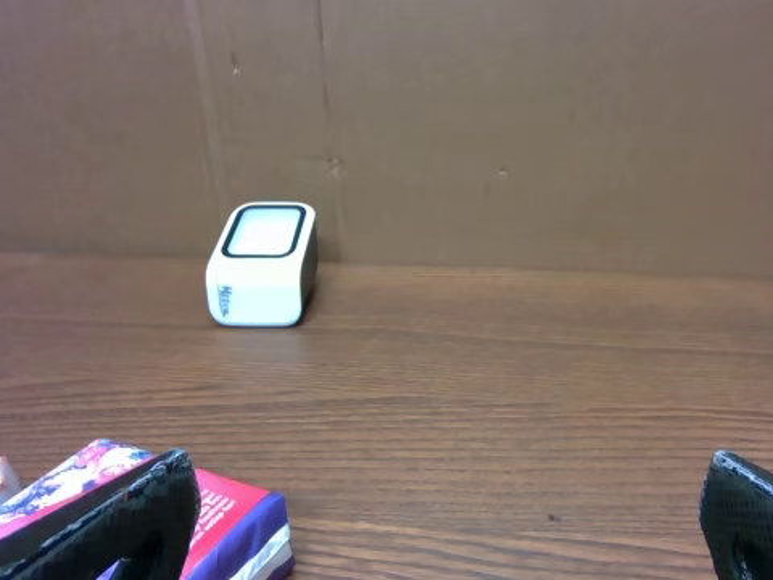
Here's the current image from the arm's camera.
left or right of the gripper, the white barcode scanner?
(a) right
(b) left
b
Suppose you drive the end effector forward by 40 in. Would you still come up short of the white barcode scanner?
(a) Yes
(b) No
b
